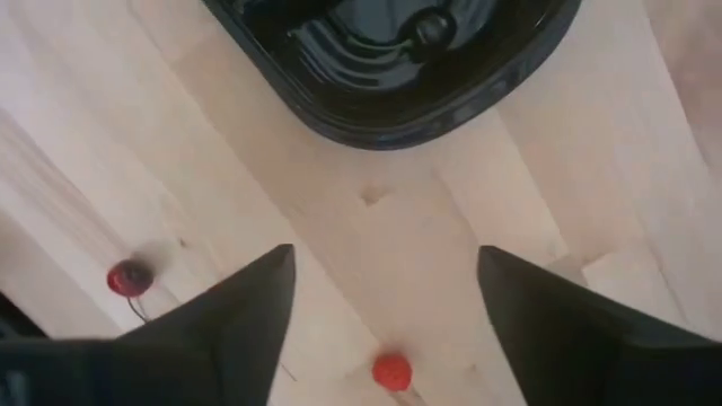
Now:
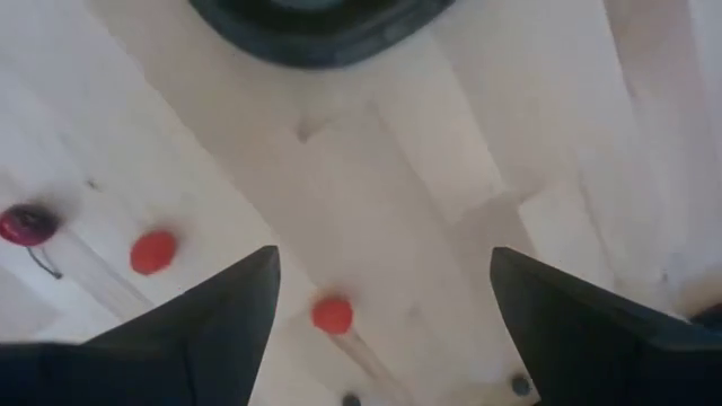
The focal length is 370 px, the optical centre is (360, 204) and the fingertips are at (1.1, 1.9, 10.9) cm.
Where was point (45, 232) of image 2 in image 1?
[143, 285]
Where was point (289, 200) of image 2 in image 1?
[354, 259]
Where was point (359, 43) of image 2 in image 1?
[426, 127]
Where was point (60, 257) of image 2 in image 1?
[151, 306]
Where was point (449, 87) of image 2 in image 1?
[514, 158]
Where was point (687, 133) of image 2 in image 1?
out of view
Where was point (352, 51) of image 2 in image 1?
[420, 133]
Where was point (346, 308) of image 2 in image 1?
[406, 366]
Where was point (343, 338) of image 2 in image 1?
[402, 395]
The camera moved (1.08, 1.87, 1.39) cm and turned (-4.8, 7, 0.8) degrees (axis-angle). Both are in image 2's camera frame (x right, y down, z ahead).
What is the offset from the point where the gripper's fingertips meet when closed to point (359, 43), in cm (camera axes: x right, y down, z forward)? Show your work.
Same point in image 1: (426, 127)
Lens distortion: small
With the camera's turn undone = (426, 127) rotated by (4.8, -7, -0.8) degrees = (380, 95)
Disparity in y = 95 - 43 = 52 px
Pixels from centre = 95 - 204 = -109 px
Depth = (focal length · move down - pixels from centre · move ahead) / disparity = (370 · 1.87 - (-109) · 1.39) / 52 = (691.9 - (-151.51)) / 52 = 843.41 / 52 = 16.2 cm
Right of the camera = (x - centre x) · depth / focal length = (359 - 360) · 16.2 / 370 = 0.0 cm
Down from the camera = (y - centre y) · depth / focal length = (43 - 204) · 16.2 / 370 = -7.0 cm
Offset = (right, down, depth) - fingertips = (0.0, -7.0, 16.2) - (1.1, 1.9, 10.9) = (-1.1, -8.9, 5.3) cm
Between the fingers? no
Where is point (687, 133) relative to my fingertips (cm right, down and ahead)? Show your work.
Same point in image 1: out of view, so can't triangulate
Depth ≈ 24.2 cm
Right of the camera ≈ 21.7 cm
Down from the camera ≈ -4.7 cm
Offset = (right, down, depth) - fingertips = (21.7, -4.7, 24.2) - (1.1, 1.9, 10.9) = (20.6, -6.6, 13.3) cm
Between the fingers? no
